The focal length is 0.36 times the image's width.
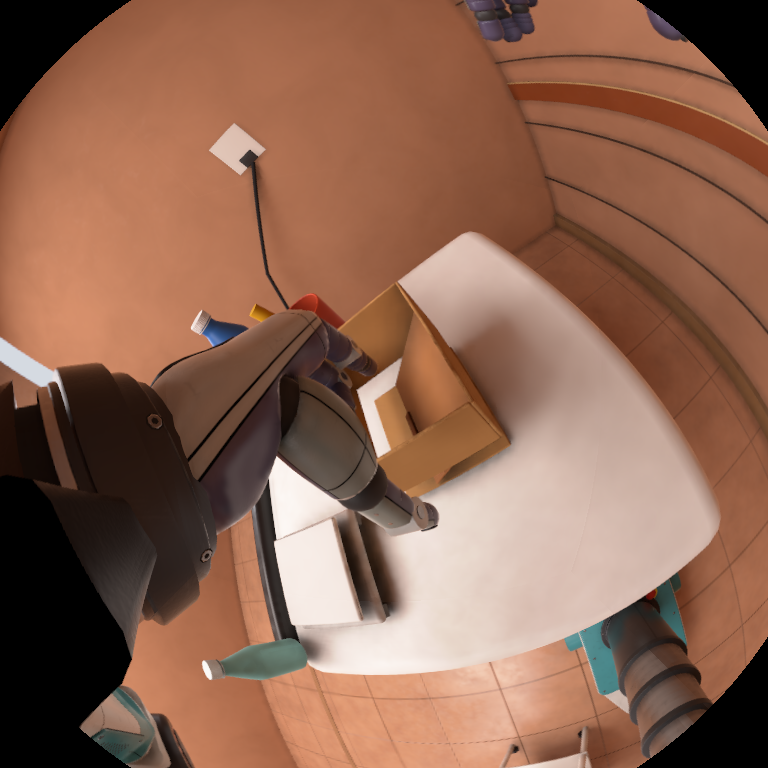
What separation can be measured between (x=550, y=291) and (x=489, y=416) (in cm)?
22.3

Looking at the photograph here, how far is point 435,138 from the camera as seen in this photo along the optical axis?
32.45 inches

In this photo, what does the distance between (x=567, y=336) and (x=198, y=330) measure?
52.7cm

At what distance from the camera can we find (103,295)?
802 millimetres

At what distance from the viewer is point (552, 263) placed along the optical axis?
47.63 inches

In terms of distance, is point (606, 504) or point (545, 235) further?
point (545, 235)

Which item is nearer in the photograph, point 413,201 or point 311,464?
point 311,464

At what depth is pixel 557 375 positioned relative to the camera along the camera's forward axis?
0.26 meters

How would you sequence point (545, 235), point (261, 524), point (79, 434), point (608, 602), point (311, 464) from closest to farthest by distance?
point (79, 434)
point (311, 464)
point (608, 602)
point (261, 524)
point (545, 235)

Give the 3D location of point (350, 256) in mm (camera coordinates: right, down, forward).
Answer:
(-154, -587, 1177)

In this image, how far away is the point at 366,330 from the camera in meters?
0.29

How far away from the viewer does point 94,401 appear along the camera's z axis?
0.095 feet

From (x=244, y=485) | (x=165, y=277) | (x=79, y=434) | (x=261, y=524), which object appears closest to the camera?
(x=79, y=434)

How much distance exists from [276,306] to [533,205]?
4.874 ft

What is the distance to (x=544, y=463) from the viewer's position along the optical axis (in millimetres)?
234

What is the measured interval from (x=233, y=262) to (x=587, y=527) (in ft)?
4.45

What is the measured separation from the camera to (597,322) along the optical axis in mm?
969

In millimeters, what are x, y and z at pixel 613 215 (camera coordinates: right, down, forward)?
(1042, -765, 781)

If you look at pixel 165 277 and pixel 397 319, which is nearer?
pixel 397 319

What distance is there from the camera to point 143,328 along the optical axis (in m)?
1.03

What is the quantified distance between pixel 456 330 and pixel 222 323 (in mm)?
376

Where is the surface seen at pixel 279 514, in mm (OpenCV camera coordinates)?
(-181, 226, 420)

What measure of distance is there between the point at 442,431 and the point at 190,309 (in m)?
1.39
